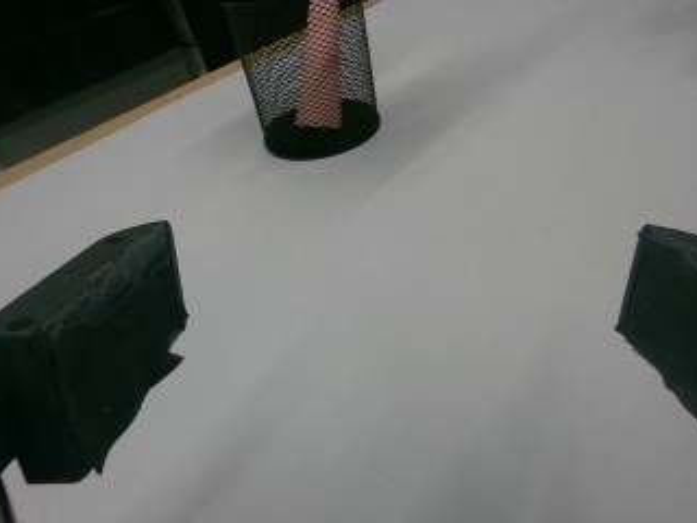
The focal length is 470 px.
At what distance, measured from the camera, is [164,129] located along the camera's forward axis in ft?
1.325

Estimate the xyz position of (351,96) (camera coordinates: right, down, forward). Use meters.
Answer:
(0.002, -0.103, 0.297)

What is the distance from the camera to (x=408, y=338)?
18.2cm

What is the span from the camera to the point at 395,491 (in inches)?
5.43

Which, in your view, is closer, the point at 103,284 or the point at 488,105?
the point at 103,284

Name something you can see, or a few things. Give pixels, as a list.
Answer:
- mesh cup [310,75]

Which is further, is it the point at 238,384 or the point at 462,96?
the point at 462,96

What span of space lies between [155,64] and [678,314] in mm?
1929

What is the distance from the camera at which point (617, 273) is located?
0.187 m

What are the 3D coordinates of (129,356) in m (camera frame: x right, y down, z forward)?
(-0.036, 0.015, 0.078)

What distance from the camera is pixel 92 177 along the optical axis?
0.355 m

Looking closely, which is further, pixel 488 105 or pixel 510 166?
pixel 488 105

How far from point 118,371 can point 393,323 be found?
4.97 inches

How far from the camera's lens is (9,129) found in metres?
1.454

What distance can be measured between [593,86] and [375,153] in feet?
0.532

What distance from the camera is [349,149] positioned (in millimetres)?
310

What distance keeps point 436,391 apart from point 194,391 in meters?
0.091

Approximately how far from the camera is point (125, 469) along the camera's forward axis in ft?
0.531
